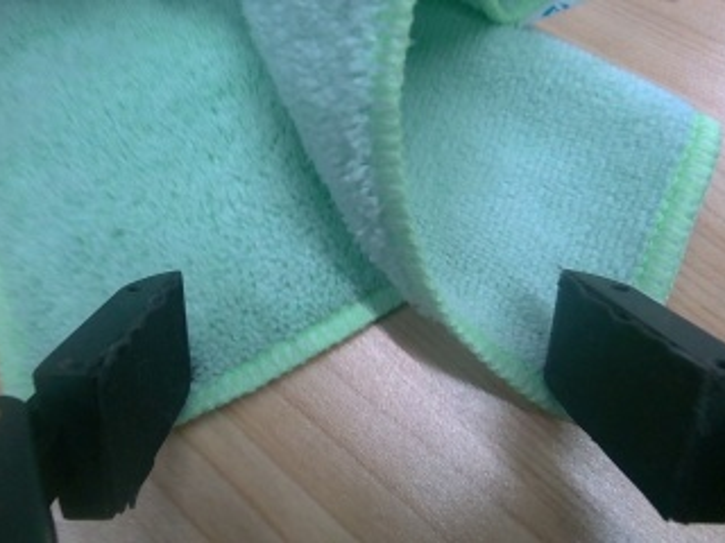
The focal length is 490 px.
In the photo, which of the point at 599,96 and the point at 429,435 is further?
the point at 599,96

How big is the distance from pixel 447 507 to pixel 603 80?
11.1 cm

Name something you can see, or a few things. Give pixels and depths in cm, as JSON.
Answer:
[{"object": "cloth", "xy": [189, 148], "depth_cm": 11.3}]

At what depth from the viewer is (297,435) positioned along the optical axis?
99 mm

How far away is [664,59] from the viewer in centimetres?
14.5

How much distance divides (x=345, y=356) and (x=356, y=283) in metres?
0.016

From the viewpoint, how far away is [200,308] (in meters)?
0.096

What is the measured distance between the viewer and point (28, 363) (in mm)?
92

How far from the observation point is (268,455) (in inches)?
3.84

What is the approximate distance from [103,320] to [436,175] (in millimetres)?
84

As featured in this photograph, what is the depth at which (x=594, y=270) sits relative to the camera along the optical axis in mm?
104

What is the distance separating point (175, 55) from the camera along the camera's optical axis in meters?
0.125

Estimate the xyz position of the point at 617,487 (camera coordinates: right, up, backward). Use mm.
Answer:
(49, -42, -99)

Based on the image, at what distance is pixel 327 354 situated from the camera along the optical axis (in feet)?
0.350

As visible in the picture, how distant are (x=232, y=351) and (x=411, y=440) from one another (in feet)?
0.135

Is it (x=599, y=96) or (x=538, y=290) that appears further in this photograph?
(x=599, y=96)

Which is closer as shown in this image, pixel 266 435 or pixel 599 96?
pixel 266 435

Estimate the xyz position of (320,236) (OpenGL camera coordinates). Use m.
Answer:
(-0.010, 0.008, -0.110)
